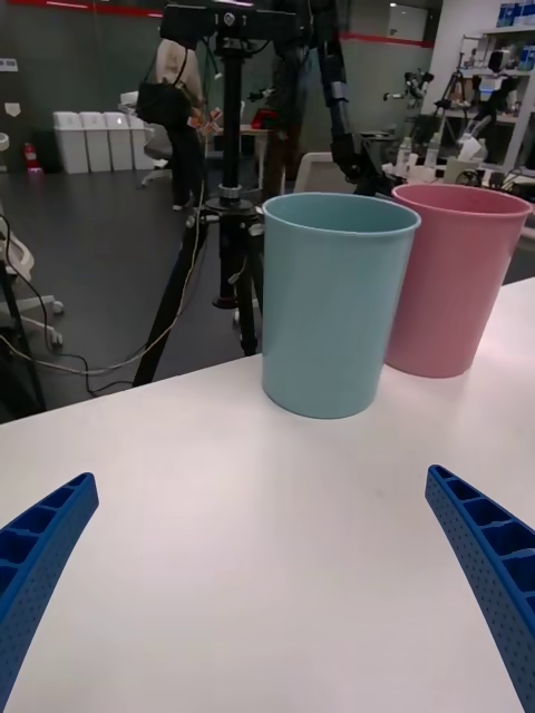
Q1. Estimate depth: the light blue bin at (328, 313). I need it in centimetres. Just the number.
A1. 43.9

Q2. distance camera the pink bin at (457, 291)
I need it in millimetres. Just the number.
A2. 525

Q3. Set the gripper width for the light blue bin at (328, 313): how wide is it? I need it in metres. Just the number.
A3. 0.142

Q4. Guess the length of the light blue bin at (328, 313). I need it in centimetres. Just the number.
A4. 26.8

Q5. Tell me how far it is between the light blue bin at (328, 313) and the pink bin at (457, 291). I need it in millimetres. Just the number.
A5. 193

